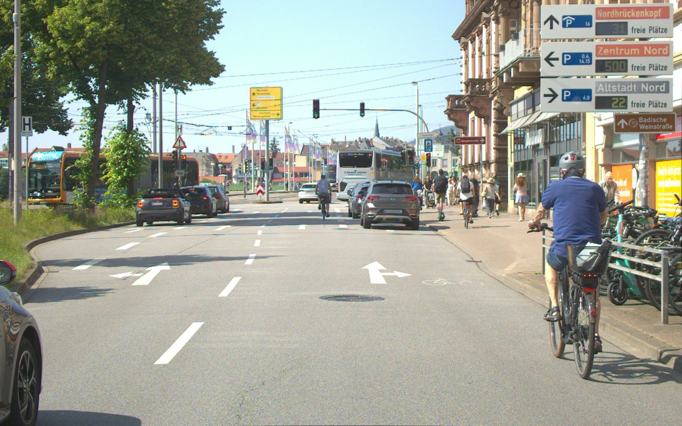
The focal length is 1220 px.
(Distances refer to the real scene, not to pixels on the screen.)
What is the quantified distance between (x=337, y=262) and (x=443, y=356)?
11.6 metres

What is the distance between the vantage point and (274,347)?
1082cm

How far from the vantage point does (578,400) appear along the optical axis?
8.56 meters

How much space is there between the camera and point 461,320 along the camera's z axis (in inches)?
527

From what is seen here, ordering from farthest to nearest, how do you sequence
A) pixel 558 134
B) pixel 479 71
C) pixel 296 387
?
pixel 479 71 > pixel 558 134 > pixel 296 387

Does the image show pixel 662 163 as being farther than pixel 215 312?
Yes

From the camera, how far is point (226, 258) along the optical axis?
23.0 meters

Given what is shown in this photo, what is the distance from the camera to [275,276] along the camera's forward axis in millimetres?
18587

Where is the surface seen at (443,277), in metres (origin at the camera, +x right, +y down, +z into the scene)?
(1.65, 1.07, 19.20)

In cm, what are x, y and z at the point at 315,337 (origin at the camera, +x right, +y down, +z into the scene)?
(-23, 122, 1161)

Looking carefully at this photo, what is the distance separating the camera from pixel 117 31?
1620 inches

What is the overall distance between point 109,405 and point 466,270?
531 inches

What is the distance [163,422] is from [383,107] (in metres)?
65.9

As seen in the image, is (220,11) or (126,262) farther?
(220,11)

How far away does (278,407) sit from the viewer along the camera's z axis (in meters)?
8.02

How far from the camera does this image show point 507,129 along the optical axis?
57.4 metres

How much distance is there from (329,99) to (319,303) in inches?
2302

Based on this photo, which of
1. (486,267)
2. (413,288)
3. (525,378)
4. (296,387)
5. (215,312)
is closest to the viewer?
(296,387)

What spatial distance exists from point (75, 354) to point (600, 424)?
5.00 meters

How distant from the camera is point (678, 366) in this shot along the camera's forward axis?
10.2 meters

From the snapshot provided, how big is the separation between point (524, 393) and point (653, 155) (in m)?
22.6

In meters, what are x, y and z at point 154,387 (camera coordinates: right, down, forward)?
(-1.35, 1.30, 8.90)

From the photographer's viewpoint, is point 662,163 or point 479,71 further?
point 479,71
